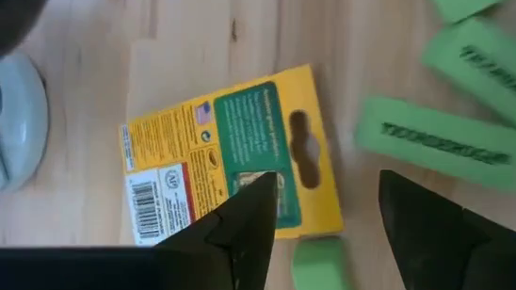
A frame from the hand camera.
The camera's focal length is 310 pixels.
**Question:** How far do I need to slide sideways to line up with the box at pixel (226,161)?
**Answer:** Left 4.6 cm.

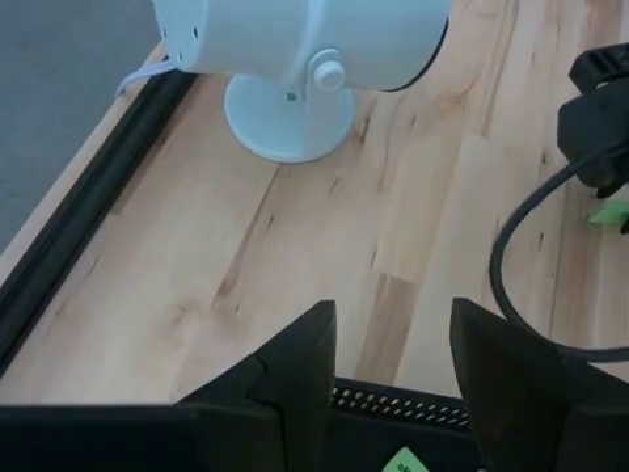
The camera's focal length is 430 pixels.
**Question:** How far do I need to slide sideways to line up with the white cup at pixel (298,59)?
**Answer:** Left 4.3 cm.

